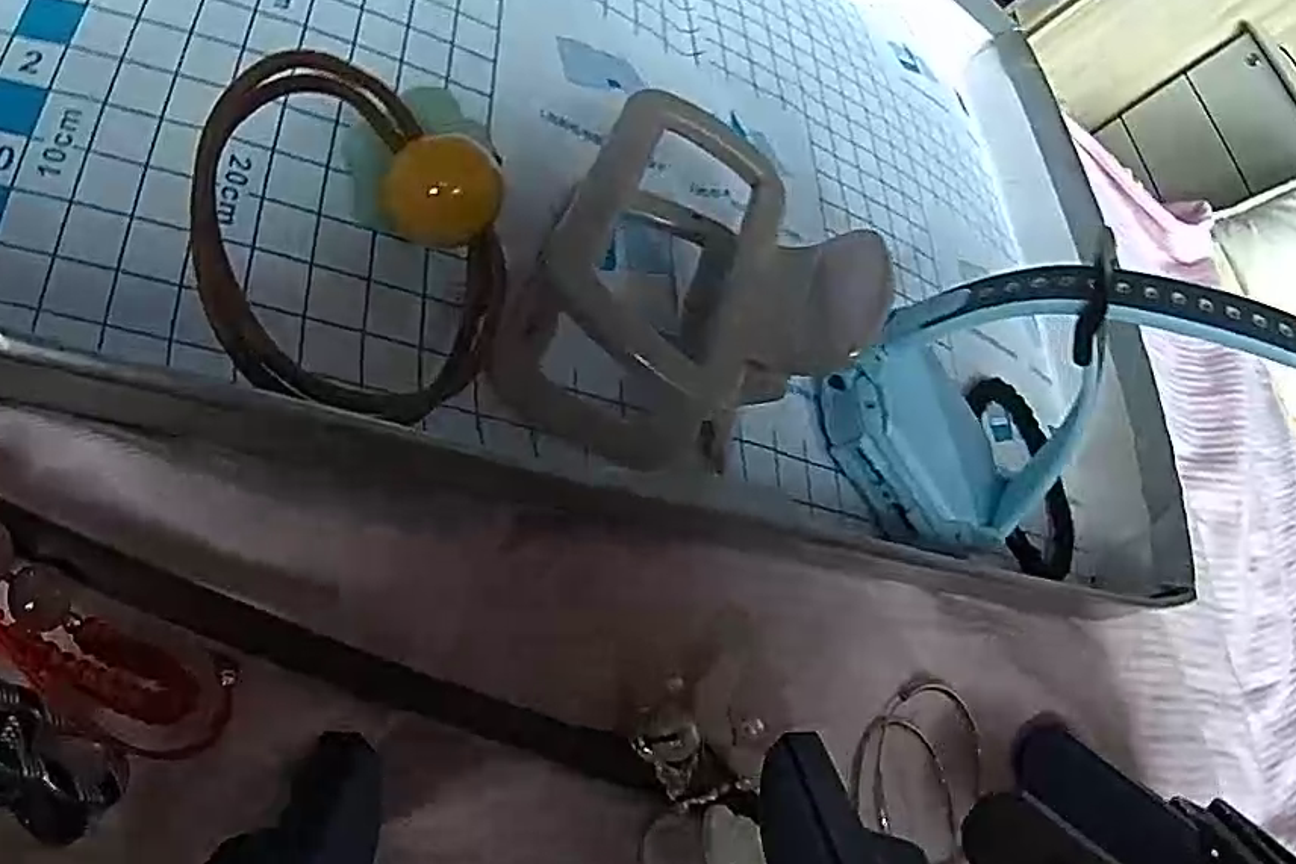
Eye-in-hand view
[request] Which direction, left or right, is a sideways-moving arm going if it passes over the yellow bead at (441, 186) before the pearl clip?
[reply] right
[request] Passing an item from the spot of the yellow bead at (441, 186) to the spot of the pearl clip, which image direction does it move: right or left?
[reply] right
